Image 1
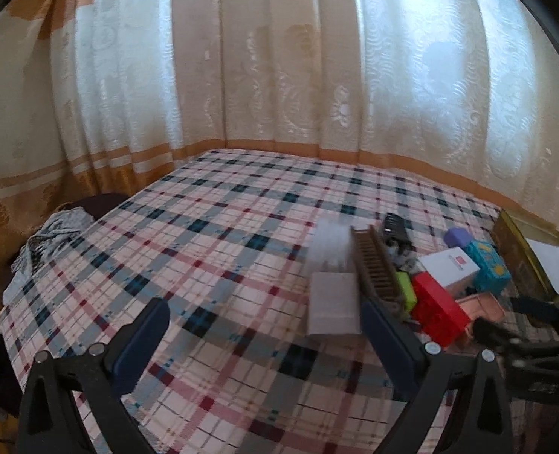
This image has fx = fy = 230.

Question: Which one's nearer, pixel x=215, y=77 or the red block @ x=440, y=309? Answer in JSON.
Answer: {"estimate": "red block @ x=440, y=309"}

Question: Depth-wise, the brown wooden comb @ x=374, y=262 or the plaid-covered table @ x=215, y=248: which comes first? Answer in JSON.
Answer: {"estimate": "brown wooden comb"}

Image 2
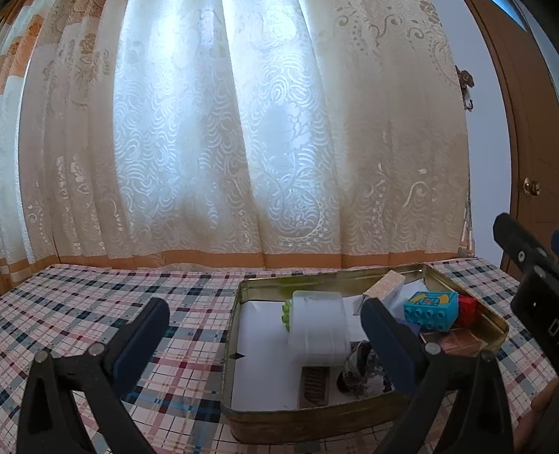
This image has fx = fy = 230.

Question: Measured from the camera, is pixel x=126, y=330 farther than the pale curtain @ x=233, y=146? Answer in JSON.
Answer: {"estimate": false}

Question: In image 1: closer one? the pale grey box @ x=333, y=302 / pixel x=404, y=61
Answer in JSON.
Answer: {"estimate": "pale grey box @ x=333, y=302"}

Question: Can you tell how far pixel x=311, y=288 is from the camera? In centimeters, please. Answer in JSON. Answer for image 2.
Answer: {"estimate_cm": 30.5}

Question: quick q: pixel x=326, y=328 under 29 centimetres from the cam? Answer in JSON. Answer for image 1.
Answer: {"estimate": true}

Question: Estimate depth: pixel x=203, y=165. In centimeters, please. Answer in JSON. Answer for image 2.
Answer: {"estimate_cm": 38.0}

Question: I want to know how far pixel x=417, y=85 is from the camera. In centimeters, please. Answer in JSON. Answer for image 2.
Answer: {"estimate_cm": 31.9}

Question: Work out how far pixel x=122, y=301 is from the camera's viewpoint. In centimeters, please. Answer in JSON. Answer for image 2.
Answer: {"estimate_cm": 30.5}

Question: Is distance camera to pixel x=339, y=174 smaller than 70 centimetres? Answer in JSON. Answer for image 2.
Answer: {"estimate": true}

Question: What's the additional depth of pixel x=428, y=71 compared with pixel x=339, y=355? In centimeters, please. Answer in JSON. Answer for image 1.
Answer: {"estimate_cm": 15.5}

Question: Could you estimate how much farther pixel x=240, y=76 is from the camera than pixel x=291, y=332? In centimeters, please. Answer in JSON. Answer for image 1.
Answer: {"estimate_cm": 25.3}

